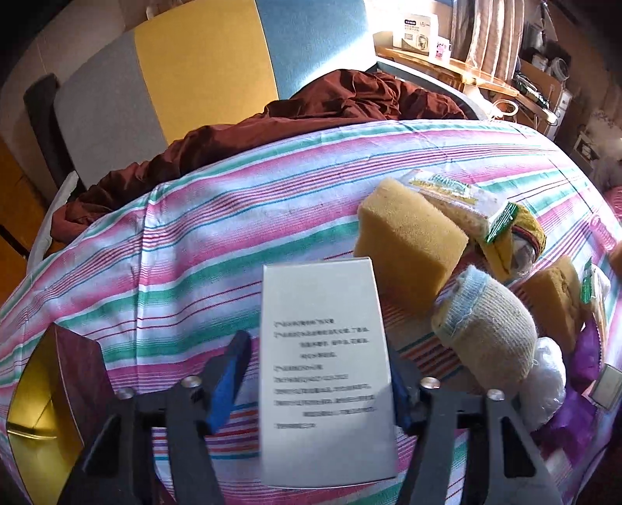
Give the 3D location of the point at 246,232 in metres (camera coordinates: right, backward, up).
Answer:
(-0.051, -0.187, 0.031)

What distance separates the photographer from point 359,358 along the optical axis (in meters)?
0.084

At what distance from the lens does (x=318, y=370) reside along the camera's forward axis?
0.272ft

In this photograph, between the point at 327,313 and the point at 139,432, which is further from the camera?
the point at 327,313

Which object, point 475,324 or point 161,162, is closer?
point 475,324

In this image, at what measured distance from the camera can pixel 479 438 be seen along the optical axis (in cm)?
5.1

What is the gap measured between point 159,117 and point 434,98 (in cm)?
76.1

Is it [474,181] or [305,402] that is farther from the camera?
[474,181]

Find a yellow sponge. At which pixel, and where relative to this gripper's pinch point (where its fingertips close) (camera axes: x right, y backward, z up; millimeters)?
[407,249], offset (50, 17, 46)

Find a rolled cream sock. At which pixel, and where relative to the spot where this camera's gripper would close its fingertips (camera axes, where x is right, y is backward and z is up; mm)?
[485,330], offset (94, 32, 3)

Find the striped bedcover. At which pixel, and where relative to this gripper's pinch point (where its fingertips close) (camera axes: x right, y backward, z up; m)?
(202, 249), offset (-0.087, -0.050, 0.053)

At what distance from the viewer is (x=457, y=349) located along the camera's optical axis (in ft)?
0.366

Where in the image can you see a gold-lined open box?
(43, 392)

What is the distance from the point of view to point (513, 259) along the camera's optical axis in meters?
0.125

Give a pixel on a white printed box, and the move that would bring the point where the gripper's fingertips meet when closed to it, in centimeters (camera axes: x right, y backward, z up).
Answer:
(324, 373), offset (0.6, 4.8, -0.3)

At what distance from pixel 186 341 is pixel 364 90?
518 millimetres

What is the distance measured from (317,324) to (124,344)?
165mm

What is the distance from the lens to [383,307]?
5.83 inches

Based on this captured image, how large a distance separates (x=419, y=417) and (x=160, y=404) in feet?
0.288

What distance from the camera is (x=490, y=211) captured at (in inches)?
5.08

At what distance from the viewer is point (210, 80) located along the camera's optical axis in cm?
48.7

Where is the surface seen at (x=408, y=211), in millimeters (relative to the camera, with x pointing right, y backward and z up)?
(54, -119, 33)
